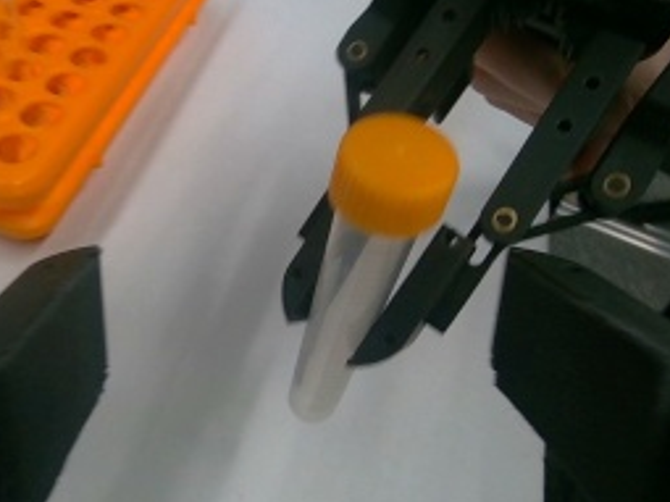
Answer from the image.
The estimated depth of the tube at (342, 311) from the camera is 129 mm.
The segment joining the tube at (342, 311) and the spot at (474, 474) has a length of 150 mm.
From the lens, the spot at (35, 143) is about 218 mm away.
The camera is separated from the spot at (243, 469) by 217 mm.
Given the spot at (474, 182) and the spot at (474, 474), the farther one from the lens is the spot at (474, 182).
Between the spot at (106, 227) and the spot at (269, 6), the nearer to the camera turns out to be the spot at (106, 227).
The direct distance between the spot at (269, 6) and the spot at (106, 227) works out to 223 mm.
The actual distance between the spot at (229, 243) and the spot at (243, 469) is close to 106 mm.
